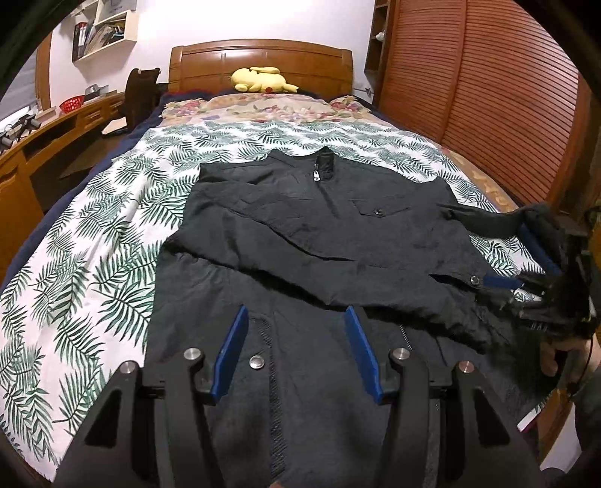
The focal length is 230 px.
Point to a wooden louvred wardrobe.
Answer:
(469, 94)

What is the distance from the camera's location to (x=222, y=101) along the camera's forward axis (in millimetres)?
1157

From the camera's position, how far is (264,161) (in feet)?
1.646

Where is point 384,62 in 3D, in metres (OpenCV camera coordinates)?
(0.615, -1.342, 1.162)

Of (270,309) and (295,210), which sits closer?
(270,309)

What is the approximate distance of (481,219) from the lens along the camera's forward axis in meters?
0.384

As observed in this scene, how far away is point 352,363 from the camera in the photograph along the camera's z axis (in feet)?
0.606

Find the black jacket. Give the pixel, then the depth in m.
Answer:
[319,233], 0.331 m

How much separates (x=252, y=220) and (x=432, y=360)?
283mm

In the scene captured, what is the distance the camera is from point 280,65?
132.7 centimetres

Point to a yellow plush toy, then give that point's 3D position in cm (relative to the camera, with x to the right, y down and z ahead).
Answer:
(262, 79), at (-24.4, -114.9, 124.1)

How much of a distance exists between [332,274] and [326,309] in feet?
0.169

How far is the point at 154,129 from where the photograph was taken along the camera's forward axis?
768 mm

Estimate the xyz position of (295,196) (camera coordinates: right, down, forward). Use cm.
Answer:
(-0.5, -9.8, 41.7)

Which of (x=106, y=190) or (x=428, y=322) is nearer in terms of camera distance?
(x=428, y=322)

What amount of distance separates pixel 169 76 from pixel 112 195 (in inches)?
59.08

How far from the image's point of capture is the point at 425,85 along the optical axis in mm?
930

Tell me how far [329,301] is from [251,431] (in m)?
0.150

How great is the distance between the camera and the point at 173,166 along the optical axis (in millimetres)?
504

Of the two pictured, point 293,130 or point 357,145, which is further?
point 293,130
